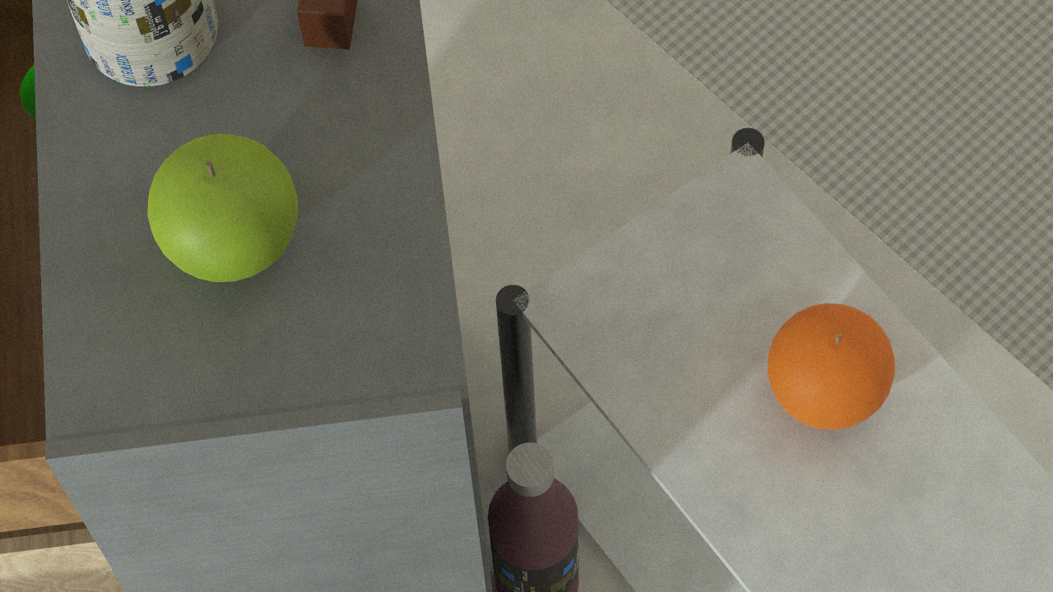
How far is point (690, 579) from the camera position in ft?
5.136

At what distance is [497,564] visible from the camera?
1.492 m

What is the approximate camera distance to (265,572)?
114.8 cm

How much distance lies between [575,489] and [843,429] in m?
0.309

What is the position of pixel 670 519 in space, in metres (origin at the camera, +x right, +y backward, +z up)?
(0.104, -1.586, -0.162)

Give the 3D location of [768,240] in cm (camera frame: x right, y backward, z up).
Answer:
(15.5, -139.7, 3.5)

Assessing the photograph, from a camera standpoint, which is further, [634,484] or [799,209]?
[634,484]

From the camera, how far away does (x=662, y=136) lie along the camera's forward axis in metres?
1.732

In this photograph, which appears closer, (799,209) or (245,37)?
(245,37)

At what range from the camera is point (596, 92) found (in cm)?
175.1

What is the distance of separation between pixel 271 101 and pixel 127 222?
9.2 centimetres

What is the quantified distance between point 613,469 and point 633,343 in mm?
255

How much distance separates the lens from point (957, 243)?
2.393 metres

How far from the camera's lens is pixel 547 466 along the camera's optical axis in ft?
4.482

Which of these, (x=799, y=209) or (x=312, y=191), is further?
(x=799, y=209)

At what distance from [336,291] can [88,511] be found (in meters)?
0.162

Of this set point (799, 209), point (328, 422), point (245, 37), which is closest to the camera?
point (328, 422)

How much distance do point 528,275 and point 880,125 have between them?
0.891m

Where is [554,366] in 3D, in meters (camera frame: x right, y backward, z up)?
(0.021, -1.648, -0.053)

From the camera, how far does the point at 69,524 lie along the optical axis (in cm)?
121.3

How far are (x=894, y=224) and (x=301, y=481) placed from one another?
146.9 centimetres

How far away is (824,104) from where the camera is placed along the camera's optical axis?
247.3 centimetres

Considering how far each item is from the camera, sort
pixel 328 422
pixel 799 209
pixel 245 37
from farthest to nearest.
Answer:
pixel 799 209, pixel 245 37, pixel 328 422
